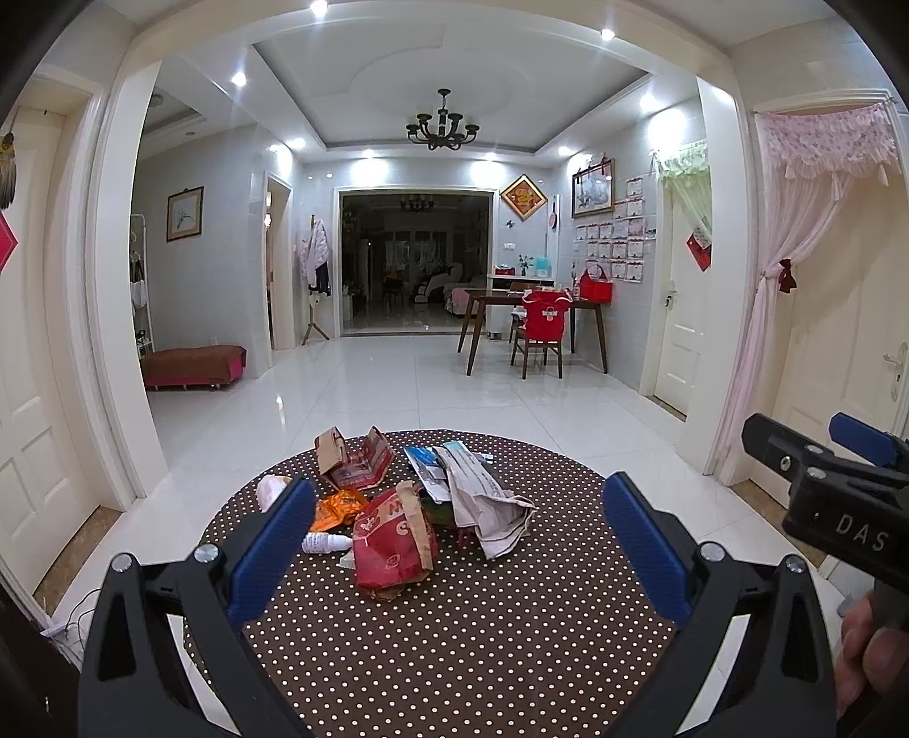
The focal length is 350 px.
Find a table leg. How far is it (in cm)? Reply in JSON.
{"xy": [481, 311], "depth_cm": 328.7}
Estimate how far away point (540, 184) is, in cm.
444.1
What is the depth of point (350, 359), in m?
3.762
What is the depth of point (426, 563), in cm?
29.1
